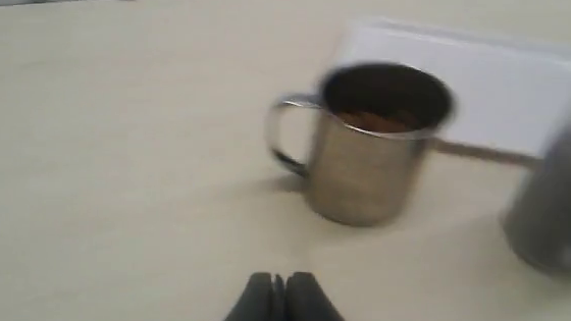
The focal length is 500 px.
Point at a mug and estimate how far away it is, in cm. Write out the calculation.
Position in the image: (359, 172)
Endpoints: (312, 207), (384, 63)
Apparent size = √((384 − 312)² + (207 − 63)²) = 161 px
Actual size ≈ 9.6 cm
Depth = focal length × actual size / apparent size = 500 × 9.6 / 161 = 29.8 cm
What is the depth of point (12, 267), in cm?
27.4
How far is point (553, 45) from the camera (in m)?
0.488
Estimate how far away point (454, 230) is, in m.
0.311
